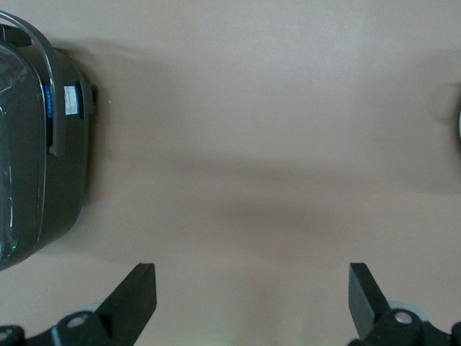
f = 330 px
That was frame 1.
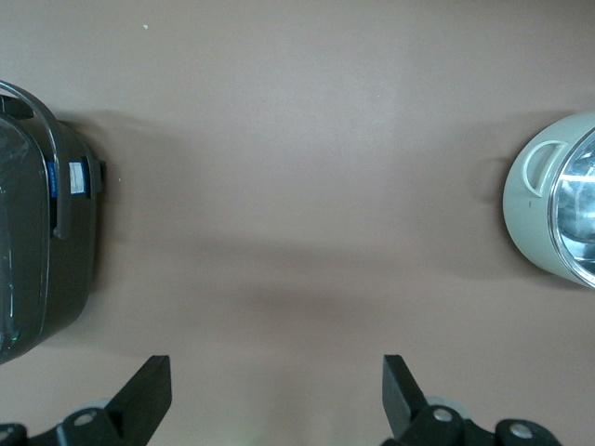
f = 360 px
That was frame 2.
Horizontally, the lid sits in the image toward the left.
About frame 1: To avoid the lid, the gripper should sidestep right.
